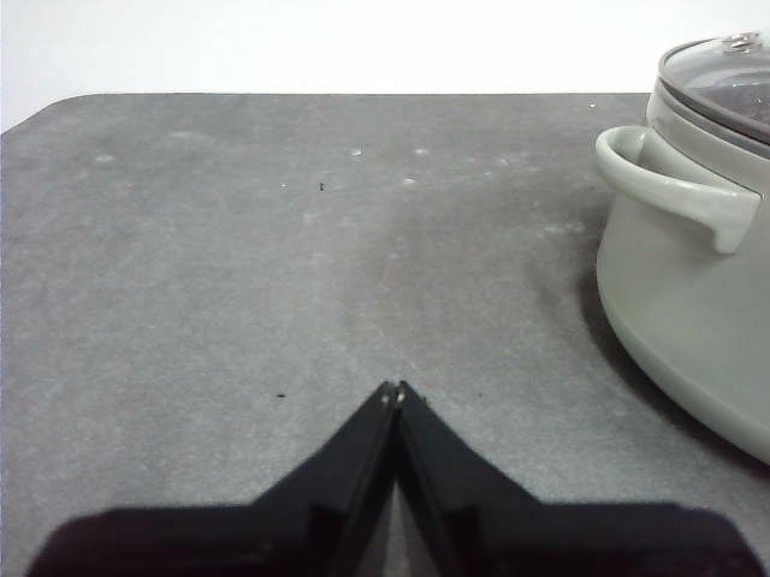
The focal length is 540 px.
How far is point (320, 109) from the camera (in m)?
0.654
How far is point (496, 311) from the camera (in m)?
0.333
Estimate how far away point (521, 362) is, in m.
0.297
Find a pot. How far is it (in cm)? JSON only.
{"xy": [682, 261], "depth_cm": 22.5}
